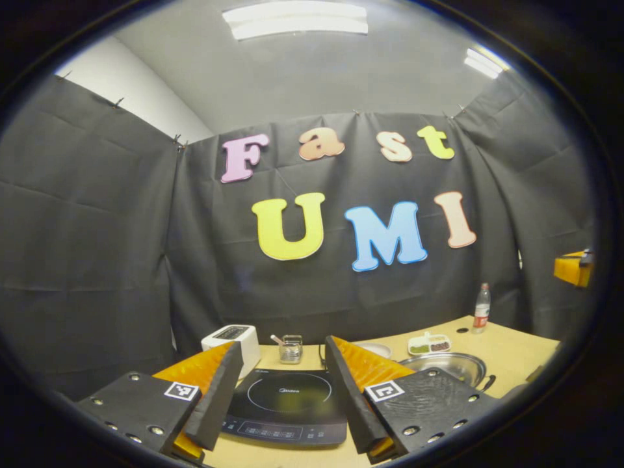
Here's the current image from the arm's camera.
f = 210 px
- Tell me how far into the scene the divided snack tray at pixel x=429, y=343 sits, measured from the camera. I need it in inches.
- I'd estimate 24.2 inches.
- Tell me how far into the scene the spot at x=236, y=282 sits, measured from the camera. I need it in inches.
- I'd estimate 36.7 inches.
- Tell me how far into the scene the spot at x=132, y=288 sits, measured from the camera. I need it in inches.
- I'd estimate 25.6 inches.
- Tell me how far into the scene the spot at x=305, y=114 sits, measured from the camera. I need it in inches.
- I'd estimate 82.9 inches.
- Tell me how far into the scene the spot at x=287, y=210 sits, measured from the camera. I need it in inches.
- I'd estimate 39.2 inches.
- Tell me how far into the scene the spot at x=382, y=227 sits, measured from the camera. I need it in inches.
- I'd estimate 37.6 inches.
